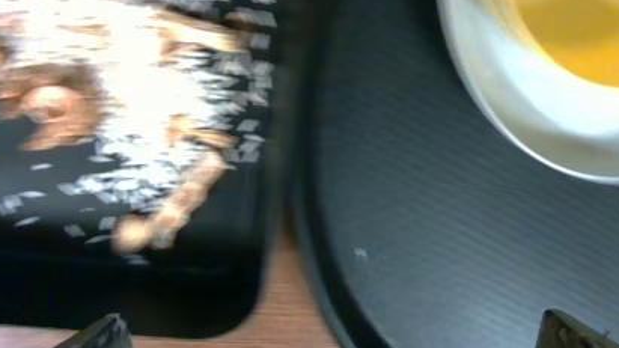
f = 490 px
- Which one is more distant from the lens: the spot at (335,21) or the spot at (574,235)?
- the spot at (574,235)
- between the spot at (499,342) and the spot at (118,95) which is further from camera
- the spot at (499,342)
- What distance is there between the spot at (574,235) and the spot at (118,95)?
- about 8.9 inches
